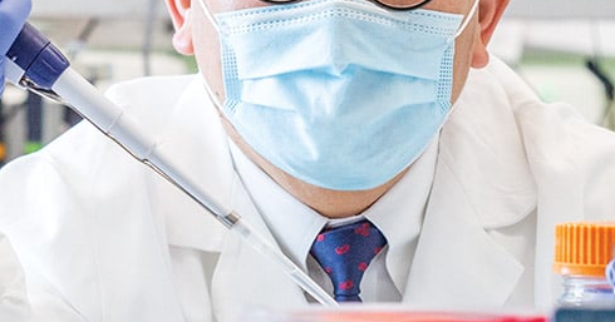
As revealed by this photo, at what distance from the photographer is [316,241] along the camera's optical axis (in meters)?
1.46

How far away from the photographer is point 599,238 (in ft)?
2.74

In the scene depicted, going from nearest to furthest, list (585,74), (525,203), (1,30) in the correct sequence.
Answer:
(1,30) < (525,203) < (585,74)

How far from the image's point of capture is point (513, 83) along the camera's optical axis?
175cm

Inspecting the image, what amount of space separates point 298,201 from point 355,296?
14cm

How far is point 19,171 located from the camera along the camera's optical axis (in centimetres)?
152

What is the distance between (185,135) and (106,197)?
134mm

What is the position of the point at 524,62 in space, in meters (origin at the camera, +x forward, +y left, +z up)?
(4.86, -0.84, 0.39)

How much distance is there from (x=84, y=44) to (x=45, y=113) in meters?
0.15

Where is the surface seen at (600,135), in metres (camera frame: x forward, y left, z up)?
(1.62, -0.38, 0.03)

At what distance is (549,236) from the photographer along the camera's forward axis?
4.87 ft

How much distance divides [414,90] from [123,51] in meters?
1.46

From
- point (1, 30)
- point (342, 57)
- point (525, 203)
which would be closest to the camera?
point (1, 30)

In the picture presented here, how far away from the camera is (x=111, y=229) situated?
4.71ft

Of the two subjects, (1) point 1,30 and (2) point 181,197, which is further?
(2) point 181,197

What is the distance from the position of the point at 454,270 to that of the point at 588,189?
217 millimetres

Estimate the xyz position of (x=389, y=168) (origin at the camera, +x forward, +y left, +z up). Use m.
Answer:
(1.40, -0.09, -0.01)

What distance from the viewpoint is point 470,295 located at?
4.69ft

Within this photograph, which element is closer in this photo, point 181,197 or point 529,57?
point 181,197

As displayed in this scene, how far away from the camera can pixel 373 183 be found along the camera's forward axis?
1408mm

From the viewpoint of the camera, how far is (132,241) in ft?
4.68

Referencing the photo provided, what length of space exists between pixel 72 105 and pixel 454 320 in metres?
0.51

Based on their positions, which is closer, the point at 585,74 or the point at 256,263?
the point at 256,263
